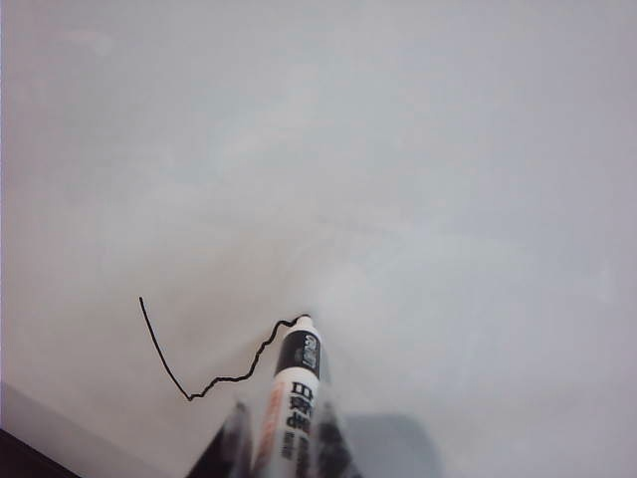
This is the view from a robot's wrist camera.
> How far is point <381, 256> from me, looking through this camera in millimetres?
167 millimeters.
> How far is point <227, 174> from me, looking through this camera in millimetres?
186 millimeters.
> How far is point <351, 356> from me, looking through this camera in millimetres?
191 millimeters.
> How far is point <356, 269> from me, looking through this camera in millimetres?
174 millimeters.
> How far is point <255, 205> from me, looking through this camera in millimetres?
185 millimeters.
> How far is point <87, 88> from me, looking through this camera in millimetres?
203 millimeters.
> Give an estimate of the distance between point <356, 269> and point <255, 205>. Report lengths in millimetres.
49 millimeters.
